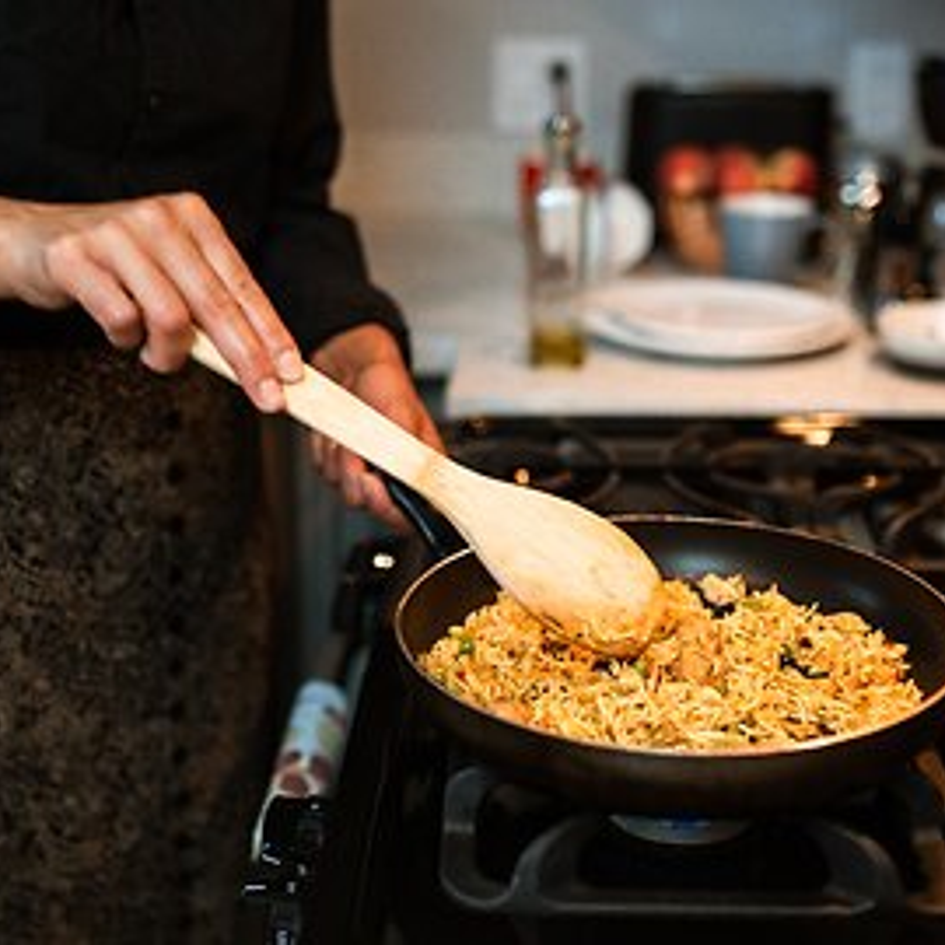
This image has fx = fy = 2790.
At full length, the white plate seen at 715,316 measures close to 0.22 m.
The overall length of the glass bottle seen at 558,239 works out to 0.24 m.
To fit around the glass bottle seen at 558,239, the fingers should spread 0.05 m.
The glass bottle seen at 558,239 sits 2.27 m from the camera.
